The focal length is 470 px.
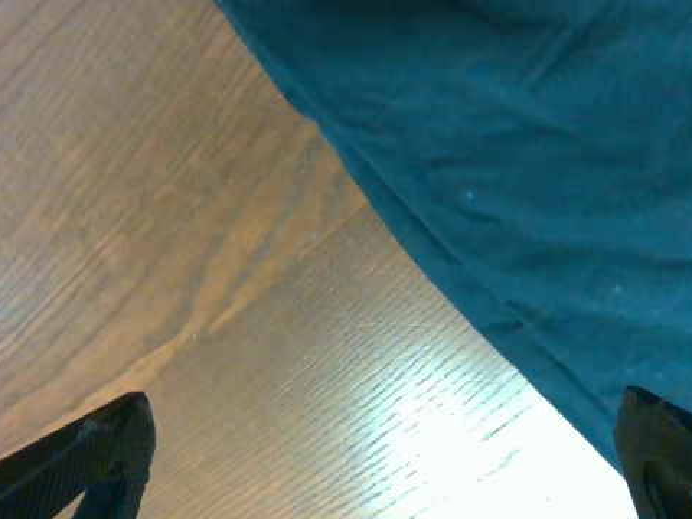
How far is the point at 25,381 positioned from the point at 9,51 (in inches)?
8.51

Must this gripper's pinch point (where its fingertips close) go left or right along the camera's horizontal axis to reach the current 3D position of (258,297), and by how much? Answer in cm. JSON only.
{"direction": "left", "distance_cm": 5.8}

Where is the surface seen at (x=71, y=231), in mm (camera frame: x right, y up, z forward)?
(-173, 18, 307)

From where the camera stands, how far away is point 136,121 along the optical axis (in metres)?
0.281

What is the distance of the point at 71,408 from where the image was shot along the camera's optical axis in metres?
0.335

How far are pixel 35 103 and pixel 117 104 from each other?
0.188 ft

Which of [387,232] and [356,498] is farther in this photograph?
[356,498]

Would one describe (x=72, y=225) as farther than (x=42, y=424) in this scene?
No

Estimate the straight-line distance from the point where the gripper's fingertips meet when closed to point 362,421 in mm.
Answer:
193

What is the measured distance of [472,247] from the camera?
0.775 feet

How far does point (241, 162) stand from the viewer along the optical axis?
0.268 metres

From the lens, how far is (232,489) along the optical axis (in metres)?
0.311

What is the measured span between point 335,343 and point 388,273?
5.3 centimetres

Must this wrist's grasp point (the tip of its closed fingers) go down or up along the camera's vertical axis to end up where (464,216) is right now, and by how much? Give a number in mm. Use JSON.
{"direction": "up", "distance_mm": 56}

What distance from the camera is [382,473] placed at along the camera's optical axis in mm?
280

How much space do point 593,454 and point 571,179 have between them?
150mm

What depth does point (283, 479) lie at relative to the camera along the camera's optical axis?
0.982 ft

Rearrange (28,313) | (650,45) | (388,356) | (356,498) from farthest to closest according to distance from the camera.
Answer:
(28,313) > (356,498) > (388,356) > (650,45)

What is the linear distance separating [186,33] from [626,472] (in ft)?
0.921

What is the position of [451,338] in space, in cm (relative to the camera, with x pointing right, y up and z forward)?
(5.9, -4.3, 25.4)

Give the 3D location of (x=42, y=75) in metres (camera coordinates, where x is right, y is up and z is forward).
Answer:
(-0.181, 0.110, 0.292)

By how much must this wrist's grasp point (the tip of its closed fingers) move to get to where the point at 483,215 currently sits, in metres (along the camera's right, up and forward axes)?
(0.063, 0.057, 0.138)

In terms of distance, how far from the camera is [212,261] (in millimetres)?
284

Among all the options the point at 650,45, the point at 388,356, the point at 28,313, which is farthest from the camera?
the point at 28,313

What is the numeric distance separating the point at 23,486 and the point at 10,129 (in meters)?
0.309

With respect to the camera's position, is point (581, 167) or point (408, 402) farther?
point (408, 402)

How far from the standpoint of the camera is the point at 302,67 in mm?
245
